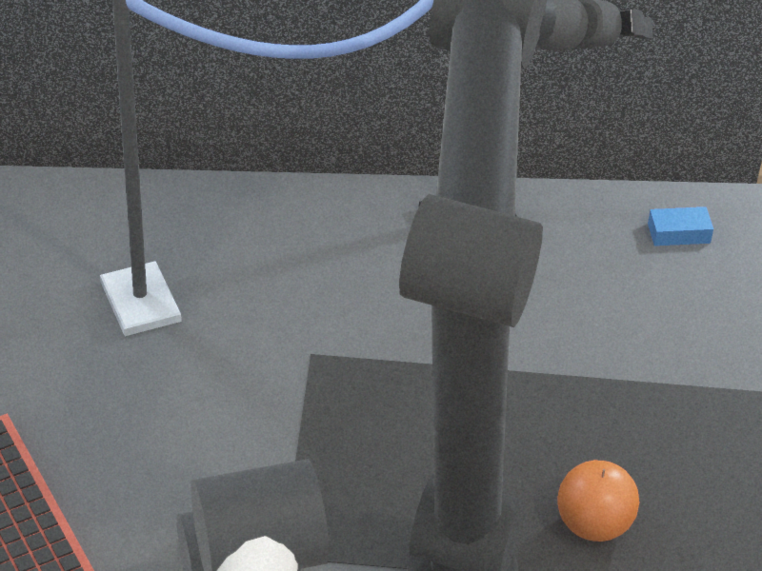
For this image, is point (649, 321) less than 10 ft away from the camera?
[A] Yes
[B] No
[A] Yes
please estimate depth for point (399, 215)
[A] 4.1 ft
[B] 7.4 ft
[B] 7.4 ft
does the block seen at (680, 226) exceed 20 ft in distance from the camera
[A] Yes
[B] No
[B] No
what depth is point (723, 304) at
[A] 7.2 ft
[B] 13.6 ft
[A] 7.2 ft
I wonder if point (307, 153) is further away from the camera than point (514, 396).
[A] Yes
[B] No
[A] Yes
Does point (362, 206) lie beyond 6 ft of the camera?
[A] Yes
[B] No
[A] Yes
